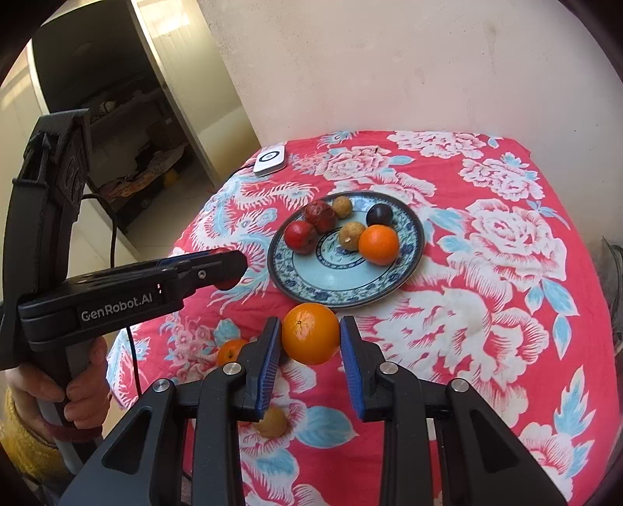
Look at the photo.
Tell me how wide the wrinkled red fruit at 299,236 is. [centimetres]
It's about 3.1 centimetres across.
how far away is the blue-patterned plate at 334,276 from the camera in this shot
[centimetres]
Looks like 20.8 centimetres.
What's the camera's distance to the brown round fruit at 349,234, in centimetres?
Around 20.5 centimetres.
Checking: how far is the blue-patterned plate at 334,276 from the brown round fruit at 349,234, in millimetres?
About 39 millimetres apart.
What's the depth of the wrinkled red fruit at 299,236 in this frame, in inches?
Close to 8.6 inches.
